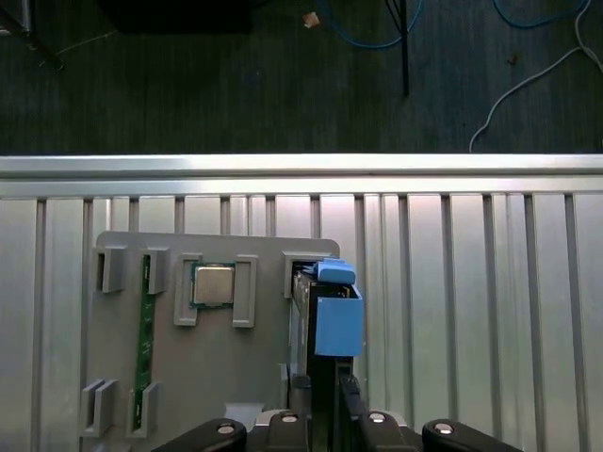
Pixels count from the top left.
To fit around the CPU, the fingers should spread thirty-one millimetres.
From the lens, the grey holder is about three hundred seven millimetres away.
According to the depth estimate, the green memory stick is two hundred ninety-two millimetres from the camera.
